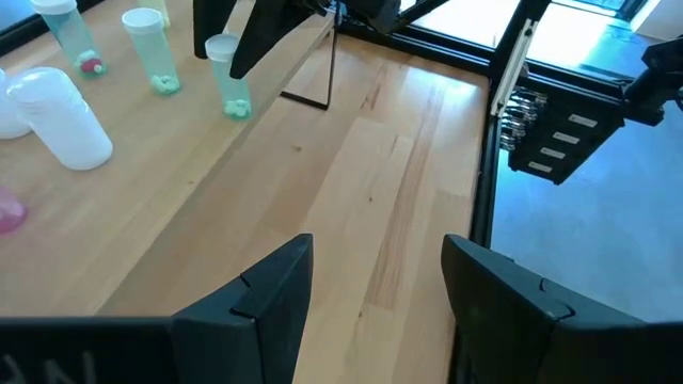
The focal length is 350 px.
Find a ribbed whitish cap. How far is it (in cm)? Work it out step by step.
Position in the image: (143, 19)
Edge pixels: (122, 20), (162, 20)
Size in pixels = 162 - 122 = 40 px
Real size ≈ 2.7 cm
Distance = focal length × real size / size in pixels = 350 × 2.7 / 40 = 23.6 cm
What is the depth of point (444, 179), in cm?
46.8
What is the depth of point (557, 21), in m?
2.69
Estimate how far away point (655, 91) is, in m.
0.55
